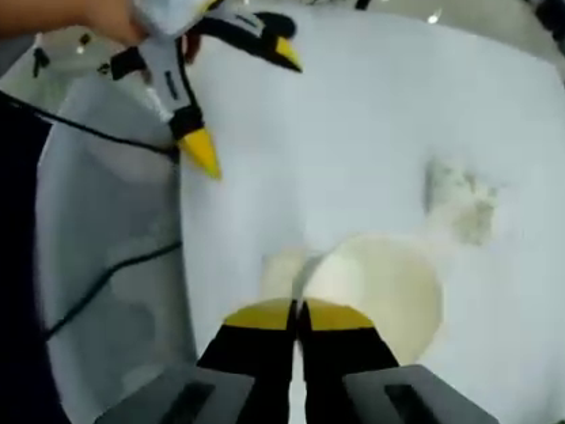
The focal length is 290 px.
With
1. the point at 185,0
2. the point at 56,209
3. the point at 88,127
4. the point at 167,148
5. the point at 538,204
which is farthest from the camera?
the point at 538,204

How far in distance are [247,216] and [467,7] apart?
2.955 metres

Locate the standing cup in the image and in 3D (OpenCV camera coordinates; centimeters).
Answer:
(279, 277), at (-0.5, 8.2, 35.4)

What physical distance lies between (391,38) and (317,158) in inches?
12.67

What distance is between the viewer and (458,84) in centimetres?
46.8

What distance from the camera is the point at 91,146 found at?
24.4cm

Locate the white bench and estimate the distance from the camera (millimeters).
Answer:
(390, 133), 418 millimeters

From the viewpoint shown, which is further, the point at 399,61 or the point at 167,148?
the point at 399,61

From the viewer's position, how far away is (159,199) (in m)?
0.352

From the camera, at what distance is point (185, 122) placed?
8.25 inches

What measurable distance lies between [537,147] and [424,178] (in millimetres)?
405

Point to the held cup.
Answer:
[374,294]

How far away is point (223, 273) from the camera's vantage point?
34.7 centimetres

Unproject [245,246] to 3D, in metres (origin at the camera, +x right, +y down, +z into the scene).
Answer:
(-0.046, 0.044, 0.357)

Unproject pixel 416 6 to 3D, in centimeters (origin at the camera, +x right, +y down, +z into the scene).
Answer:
(103.0, -154.8, 161.4)

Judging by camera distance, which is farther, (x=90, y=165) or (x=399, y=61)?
(x=399, y=61)

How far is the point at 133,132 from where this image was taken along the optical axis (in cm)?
30.3

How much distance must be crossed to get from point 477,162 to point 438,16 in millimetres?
2044

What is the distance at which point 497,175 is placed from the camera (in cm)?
43.7

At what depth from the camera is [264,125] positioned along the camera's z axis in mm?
391
